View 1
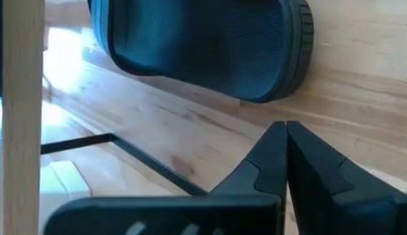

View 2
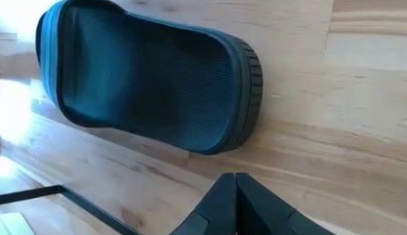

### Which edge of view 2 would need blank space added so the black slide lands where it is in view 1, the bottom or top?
Bottom

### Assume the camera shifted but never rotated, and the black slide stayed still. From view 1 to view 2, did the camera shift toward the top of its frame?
Yes

